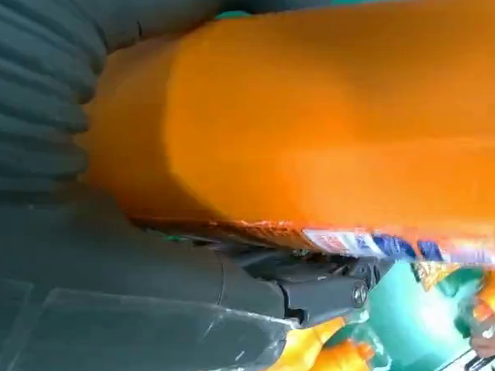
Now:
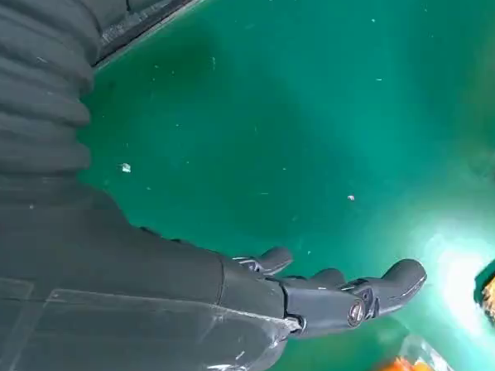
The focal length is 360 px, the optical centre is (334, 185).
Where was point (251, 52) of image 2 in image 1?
out of view
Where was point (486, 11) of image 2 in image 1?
out of view
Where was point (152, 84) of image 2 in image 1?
out of view
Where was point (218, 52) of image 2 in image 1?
out of view
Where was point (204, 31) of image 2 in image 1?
out of view
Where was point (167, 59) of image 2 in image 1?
out of view
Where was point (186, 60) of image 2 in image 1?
out of view
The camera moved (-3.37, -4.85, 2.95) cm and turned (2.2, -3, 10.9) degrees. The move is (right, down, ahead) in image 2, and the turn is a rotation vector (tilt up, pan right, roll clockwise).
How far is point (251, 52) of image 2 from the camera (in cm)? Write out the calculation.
Same point in image 1: out of view, so can't triangulate
Depth ≈ 16.1 cm
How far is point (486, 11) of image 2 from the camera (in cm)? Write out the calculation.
Same point in image 1: out of view, so can't triangulate
Depth ≈ 22.0 cm
